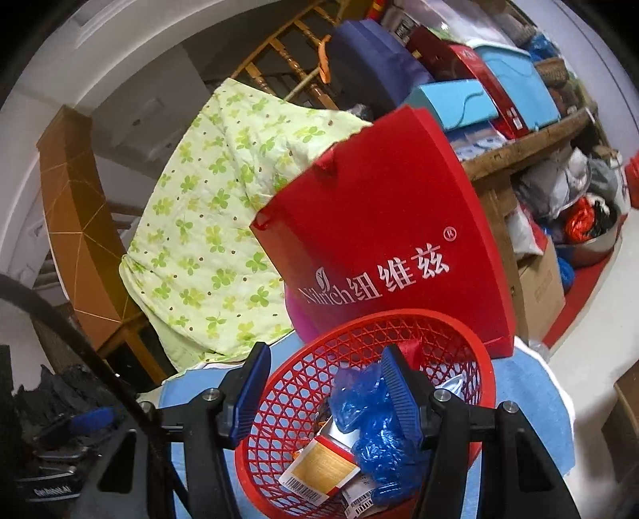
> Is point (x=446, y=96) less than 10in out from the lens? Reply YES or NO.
NO.
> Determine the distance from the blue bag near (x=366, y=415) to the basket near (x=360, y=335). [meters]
It comes to 0.159m.
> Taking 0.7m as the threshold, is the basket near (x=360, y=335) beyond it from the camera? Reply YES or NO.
NO.
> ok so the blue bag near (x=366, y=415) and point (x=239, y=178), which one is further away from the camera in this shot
Point (x=239, y=178) is further.
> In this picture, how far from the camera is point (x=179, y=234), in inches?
Somewhere near 44.8in.
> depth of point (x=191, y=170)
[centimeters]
111.5cm.
